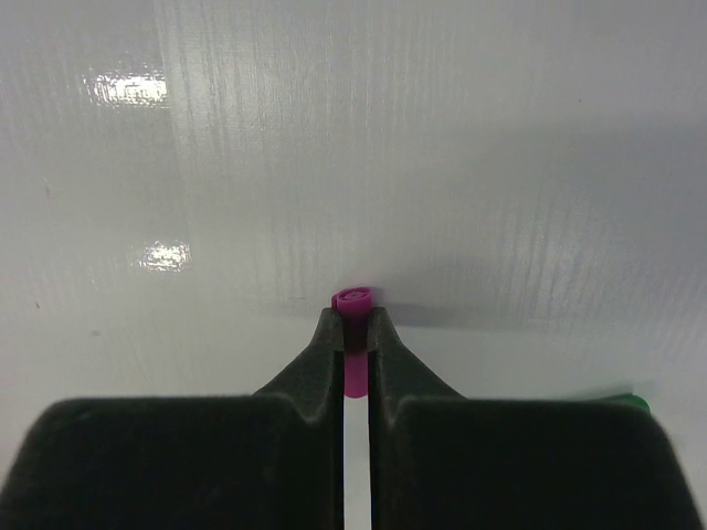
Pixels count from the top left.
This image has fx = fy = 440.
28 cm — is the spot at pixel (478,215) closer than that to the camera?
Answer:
yes
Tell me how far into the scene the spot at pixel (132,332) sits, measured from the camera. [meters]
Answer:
0.165 m
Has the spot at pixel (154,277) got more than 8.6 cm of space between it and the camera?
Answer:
yes
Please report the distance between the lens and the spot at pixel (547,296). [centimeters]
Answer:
14.2 cm
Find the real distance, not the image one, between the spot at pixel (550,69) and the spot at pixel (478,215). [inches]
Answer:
1.7 in
